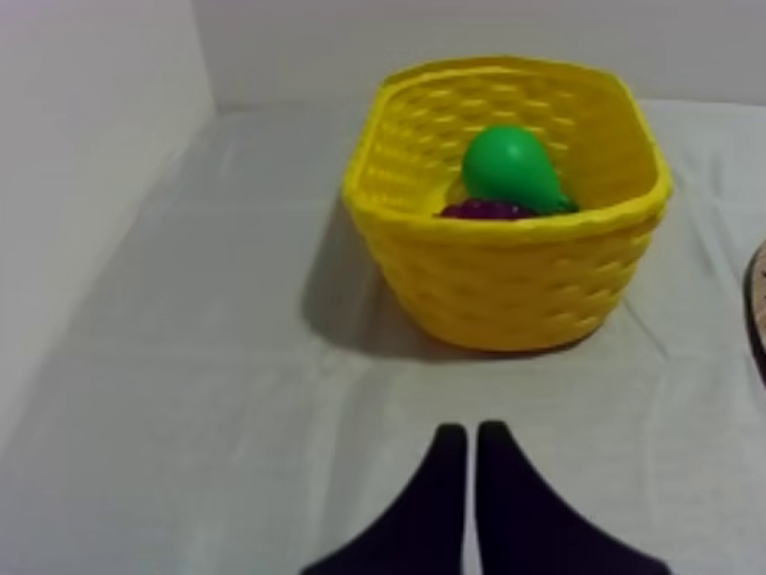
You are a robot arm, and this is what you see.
[INFO] true width of the basket (centimetres): 17
[INFO] estimated depth of the basket (centimetres): 31
